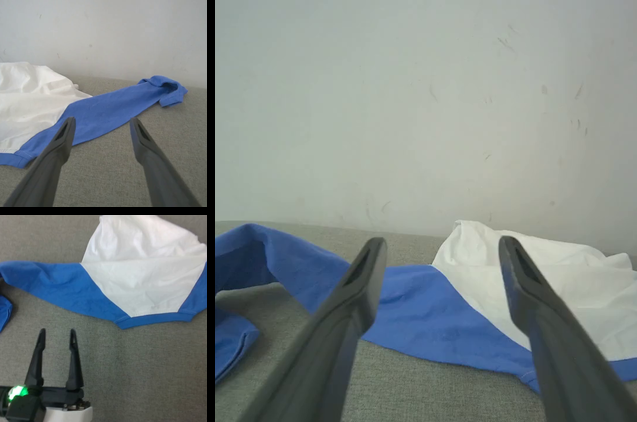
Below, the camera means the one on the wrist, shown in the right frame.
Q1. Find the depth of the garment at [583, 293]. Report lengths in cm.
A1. 32 cm.

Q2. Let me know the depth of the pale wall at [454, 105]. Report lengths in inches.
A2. 21 in.

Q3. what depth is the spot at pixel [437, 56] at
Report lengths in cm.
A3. 50 cm.

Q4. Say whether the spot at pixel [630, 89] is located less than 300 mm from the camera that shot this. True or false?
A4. False.

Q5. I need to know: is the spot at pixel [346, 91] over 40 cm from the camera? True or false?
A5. True.

